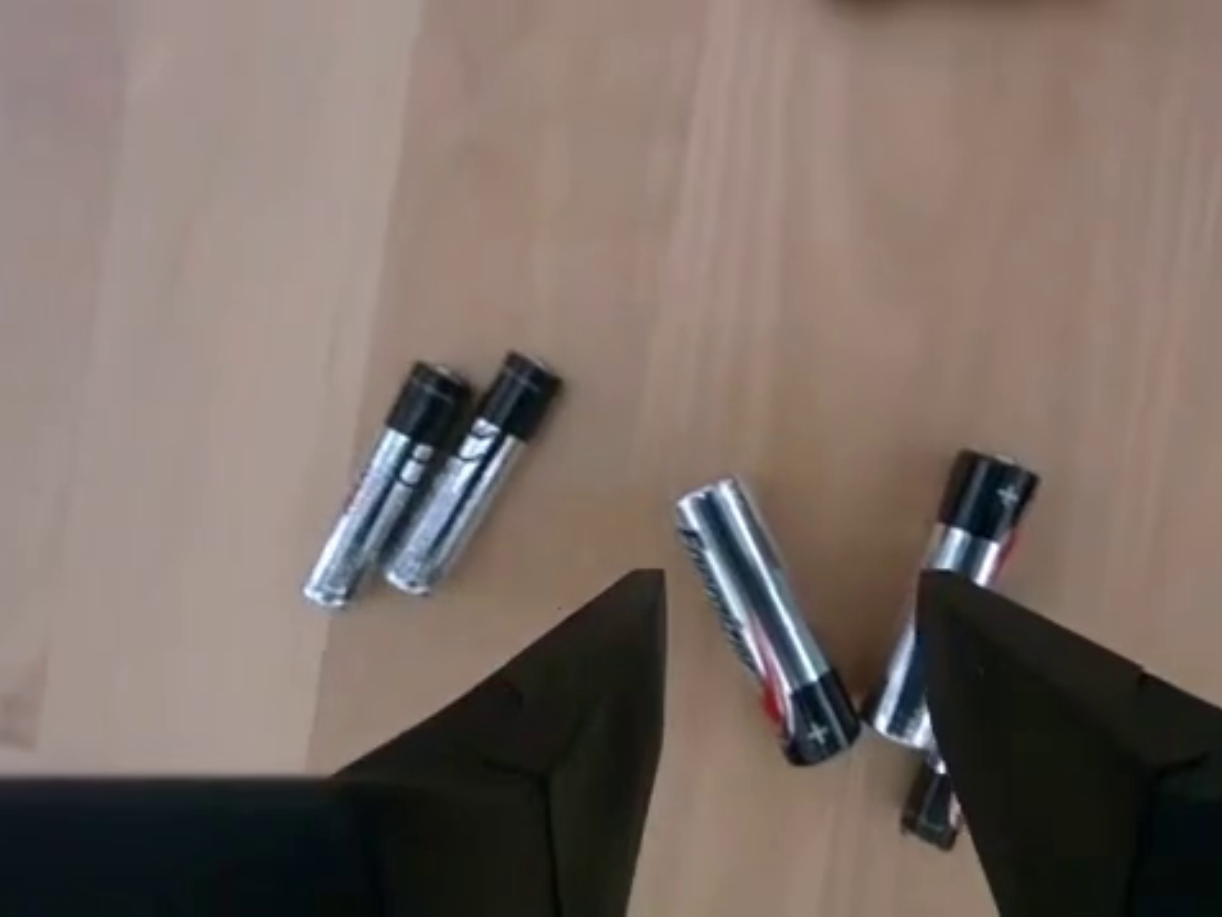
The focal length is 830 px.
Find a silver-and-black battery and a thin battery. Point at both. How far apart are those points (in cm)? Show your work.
Silver-and-black battery: at (803, 695), depth ≈ 13.4 cm
Thin battery: at (516, 400), depth ≈ 13.4 cm
Difference in the image plane ≈ 6.6 cm
Depth difference = 13.4 - 13.4 = 0.0 cm
Straight-line distance = √(difference in the image plane² + depth difference²) = √(6.6² + 0.0²) = 6.6 cm
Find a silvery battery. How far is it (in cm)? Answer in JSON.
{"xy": [985, 498], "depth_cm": 13.4}
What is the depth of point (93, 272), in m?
0.138
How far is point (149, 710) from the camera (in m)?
0.142
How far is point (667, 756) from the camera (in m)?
0.145
